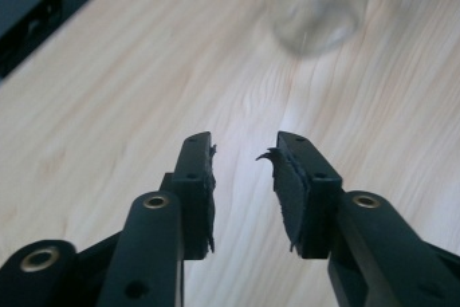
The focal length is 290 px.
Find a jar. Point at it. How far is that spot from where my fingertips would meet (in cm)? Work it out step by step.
Where the fingertips would meet: pixel (248, 166), depth ≈ 11.2 cm
Jar: pixel (317, 22), depth ≈ 28.1 cm
Forward = object depth − fingertip depth = 28.1 − 11.2 = 16.9 cm
Right of the fingertips ≈ 8.2 cm
Down from the fingertips ≈ -13.7 cm
Straight-line distance = √(forward² + right² + down²) = √(16.9² + 8.2² + (-13.7)²) = 23.2 cm
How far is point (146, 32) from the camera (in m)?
0.350
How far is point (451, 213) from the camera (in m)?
0.174
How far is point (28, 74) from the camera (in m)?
0.376
